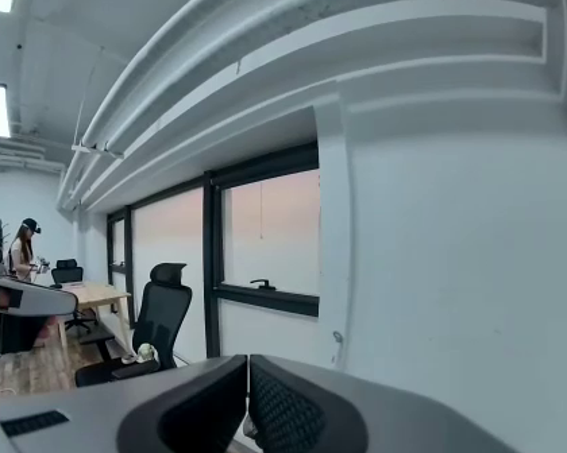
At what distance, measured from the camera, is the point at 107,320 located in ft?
7.096

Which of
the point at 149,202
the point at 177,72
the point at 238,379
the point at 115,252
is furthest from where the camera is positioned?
the point at 115,252

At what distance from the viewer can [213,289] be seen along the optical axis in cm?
137.7

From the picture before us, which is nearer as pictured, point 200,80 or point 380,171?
point 380,171

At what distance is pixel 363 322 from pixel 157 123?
1.697 m

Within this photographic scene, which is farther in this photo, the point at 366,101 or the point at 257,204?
the point at 257,204

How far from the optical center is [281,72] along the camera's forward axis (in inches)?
34.47

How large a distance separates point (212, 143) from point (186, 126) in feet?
1.115

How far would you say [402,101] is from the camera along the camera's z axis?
69.9 centimetres

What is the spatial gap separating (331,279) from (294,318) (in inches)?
21.49

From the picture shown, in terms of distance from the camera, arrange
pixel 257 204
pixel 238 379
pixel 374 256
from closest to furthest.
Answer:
pixel 238 379, pixel 374 256, pixel 257 204

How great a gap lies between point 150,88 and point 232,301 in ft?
5.028

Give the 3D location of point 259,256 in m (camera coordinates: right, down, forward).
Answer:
(-0.150, 0.196, 1.298)

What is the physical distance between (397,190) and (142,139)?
5.524ft

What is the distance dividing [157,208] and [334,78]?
2.008 meters

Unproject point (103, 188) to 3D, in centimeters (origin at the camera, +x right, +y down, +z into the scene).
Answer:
(-228.7, -58.4, 202.6)

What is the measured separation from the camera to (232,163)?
1.386m

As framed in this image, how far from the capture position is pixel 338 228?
737 mm

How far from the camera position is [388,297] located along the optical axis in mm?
669

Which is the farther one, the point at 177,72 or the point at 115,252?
the point at 115,252

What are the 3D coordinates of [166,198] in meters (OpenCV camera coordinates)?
(-1.182, -0.313, 1.880)

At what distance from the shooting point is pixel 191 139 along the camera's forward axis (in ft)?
4.072

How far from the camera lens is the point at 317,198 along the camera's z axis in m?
1.153
